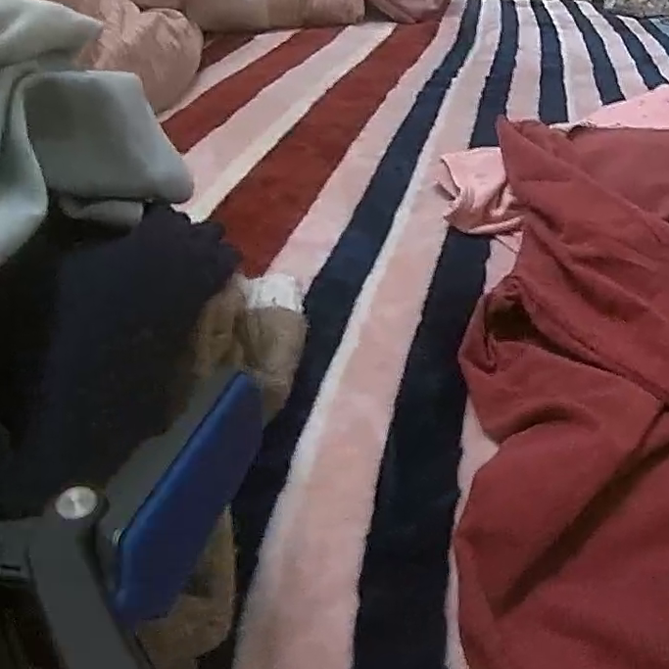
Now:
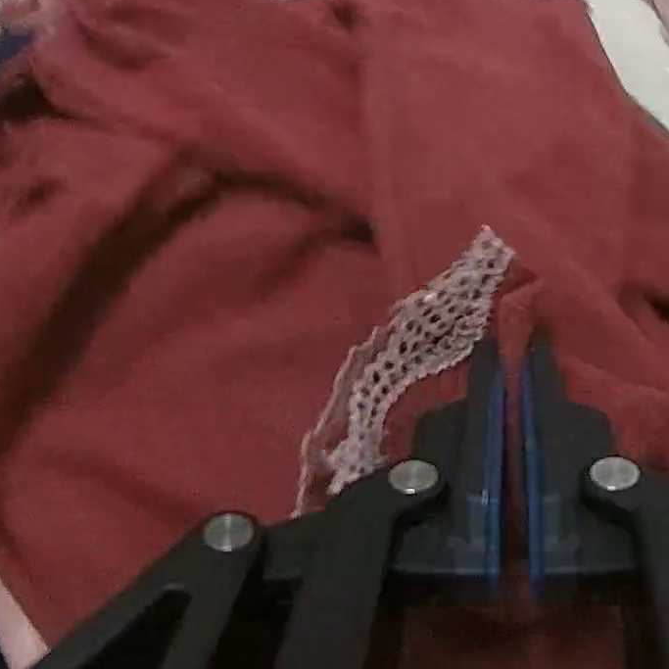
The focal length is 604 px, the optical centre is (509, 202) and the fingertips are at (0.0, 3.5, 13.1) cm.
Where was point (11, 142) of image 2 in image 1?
[497, 355]
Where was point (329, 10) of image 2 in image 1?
out of view
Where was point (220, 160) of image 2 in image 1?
out of view
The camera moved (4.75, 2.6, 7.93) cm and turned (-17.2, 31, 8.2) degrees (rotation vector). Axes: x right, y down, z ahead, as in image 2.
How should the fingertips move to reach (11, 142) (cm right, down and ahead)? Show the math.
In image 1: (497, 355)
Lens distortion: too large to triangulate
Depth ≈ 18.3 cm
Right of the camera ≈ -20.4 cm
Down from the camera ≈ -2.4 cm
From the fingertips = (right, down, depth) - fingertips = (-20.4, -2.4, 18.3) - (0.0, 3.5, 13.1) = (-20.4, -5.9, 5.2) cm
Would the fingertips close on that exact spot? no
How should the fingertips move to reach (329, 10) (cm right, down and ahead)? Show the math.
In image 1: out of view, so can't triangulate
Depth ≈ 31.0 cm
Right of the camera ≈ -9.9 cm
Down from the camera ≈ -10.6 cm
From the fingertips = (right, down, depth) - fingertips = (-9.9, -10.6, 31.0) - (0.0, 3.5, 13.1) = (-9.9, -14.1, 17.9) cm
Would the fingertips close on that exact spot? no
